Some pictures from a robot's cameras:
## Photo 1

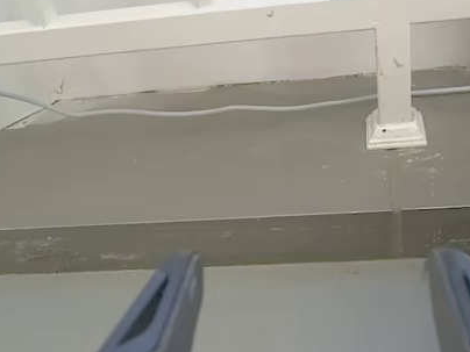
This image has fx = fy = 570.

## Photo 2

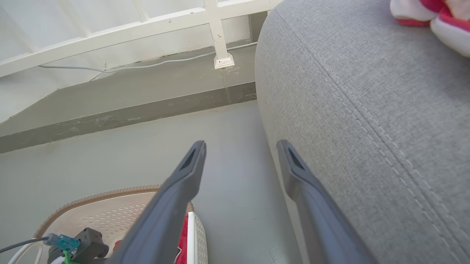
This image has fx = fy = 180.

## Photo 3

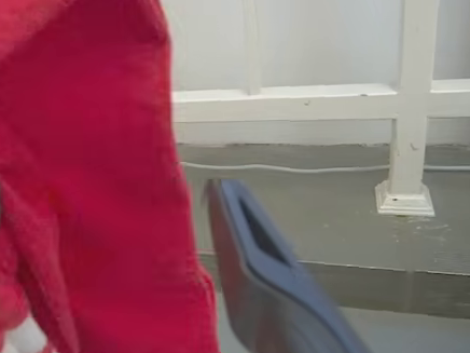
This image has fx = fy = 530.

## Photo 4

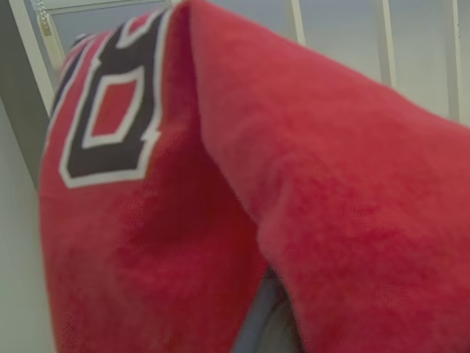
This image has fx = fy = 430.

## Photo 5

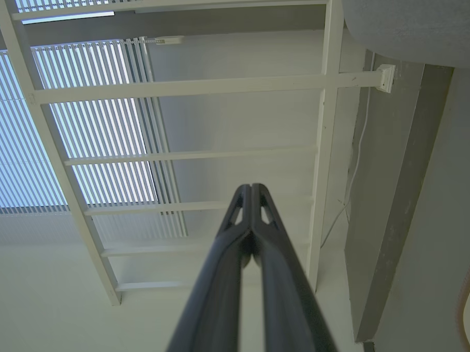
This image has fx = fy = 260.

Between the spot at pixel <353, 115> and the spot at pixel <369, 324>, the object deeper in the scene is the spot at pixel <369, 324>.
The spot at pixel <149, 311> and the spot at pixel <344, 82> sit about 1.121 m from each other.
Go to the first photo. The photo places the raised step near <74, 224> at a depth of 0.680 m.
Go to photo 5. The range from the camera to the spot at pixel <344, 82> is 0.684 m.
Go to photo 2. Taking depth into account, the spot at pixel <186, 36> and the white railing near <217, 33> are 0.255 m apart.
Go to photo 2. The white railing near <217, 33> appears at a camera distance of 0.558 m.
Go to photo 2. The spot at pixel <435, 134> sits 0.093 m from the camera.
